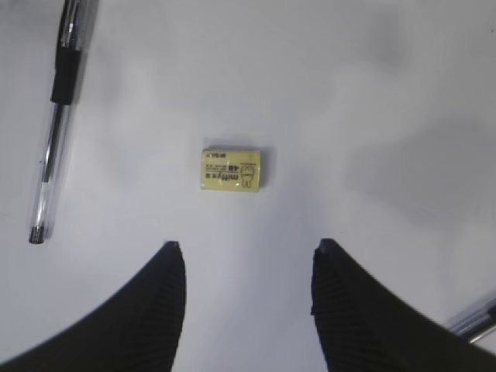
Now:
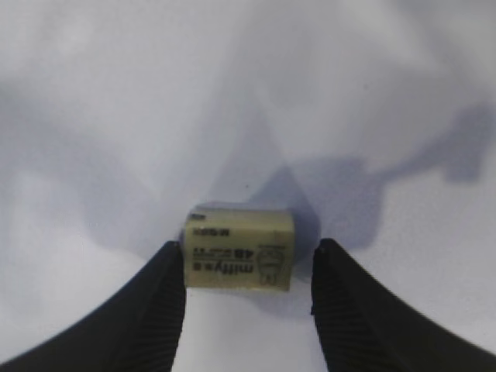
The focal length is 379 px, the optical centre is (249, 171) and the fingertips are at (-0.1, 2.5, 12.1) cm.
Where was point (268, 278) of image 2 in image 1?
[246, 183]
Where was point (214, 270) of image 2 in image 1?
[217, 177]
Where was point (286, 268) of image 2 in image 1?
[256, 178]
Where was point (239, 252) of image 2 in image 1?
[231, 167]
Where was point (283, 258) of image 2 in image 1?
[254, 171]
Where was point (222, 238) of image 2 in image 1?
[222, 158]
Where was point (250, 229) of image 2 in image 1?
[237, 154]
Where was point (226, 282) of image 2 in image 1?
[223, 185]
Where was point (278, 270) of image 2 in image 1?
[251, 178]
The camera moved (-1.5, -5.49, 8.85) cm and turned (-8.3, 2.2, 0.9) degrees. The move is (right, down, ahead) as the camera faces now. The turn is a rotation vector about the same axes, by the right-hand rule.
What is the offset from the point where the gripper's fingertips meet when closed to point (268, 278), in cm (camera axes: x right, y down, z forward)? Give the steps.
Match in image 1: (246, 183)
Lens distortion: small
With the camera's turn undone = (246, 183) rotated by (8.3, -2.2, -0.9) degrees = (231, 128)
Parallax in y = 128 - 278 = -150 px
Pixels from centre = 128 - 171 = -43 px
Depth = (focal length * move down - pixels from centre * move ahead) / parallax = (379 * (-5.49) - (-43) * 8.85) / (-150) = (-2080.71 - (-380.55)) / (-150) = -1700.16 / (-150) = 11.3 cm
Right of the camera = (x - centre x) * depth / focal length = (268 - 249) * 11.3 / 379 = 0.6 cm
Down from the camera = (y - centre y) * depth / focal length = (278 - 171) * 11.3 / 379 = 3.2 cm
Offset = (right, down, depth) - fingertips = (0.6, 3.2, 11.3) - (-0.1, 2.5, 12.1) = (0.7, 0.7, -0.8) cm
Between the fingers? yes
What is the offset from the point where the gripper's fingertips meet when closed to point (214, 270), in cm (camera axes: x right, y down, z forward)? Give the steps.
Match in image 1: (217, 177)
Lens distortion: small
With the camera's turn undone = (217, 177) rotated by (8.3, -2.2, -0.9) degrees = (202, 122)
Parallax in y = 122 - 270 = -148 px
Pixels from centre = 122 - 171 = -49 px
Depth = (focal length * move down - pixels from centre * move ahead) / parallax = (379 * (-5.49) - (-49) * 8.85) / (-148) = (-2080.71 - (-433.65)) / (-148) = -1647.06 / (-148) = 11.1 cm
Right of the camera = (x - centre x) * depth / focal length = (214 - 249) * 11.1 / 379 = -1.0 cm
Down from the camera = (y - centre y) * depth / focal length = (270 - 171) * 11.1 / 379 = 2.9 cm
Offset = (right, down, depth) - fingertips = (-1.0, 2.9, 11.1) - (-0.1, 2.5, 12.1) = (-0.9, 0.4, -1.0) cm
Between the fingers? yes
